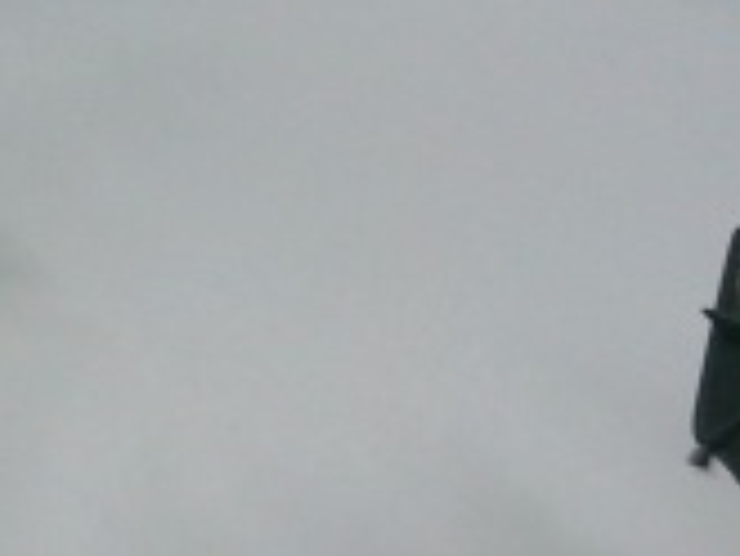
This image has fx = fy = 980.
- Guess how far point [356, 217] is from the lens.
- about 36.8 cm
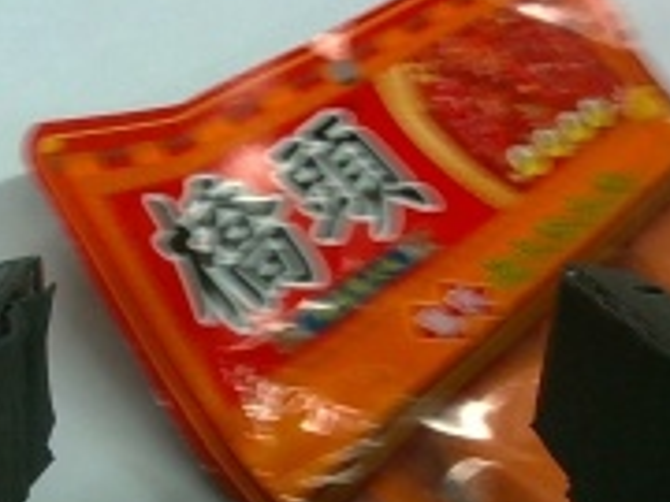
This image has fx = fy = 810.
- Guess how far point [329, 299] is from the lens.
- about 16.2 cm
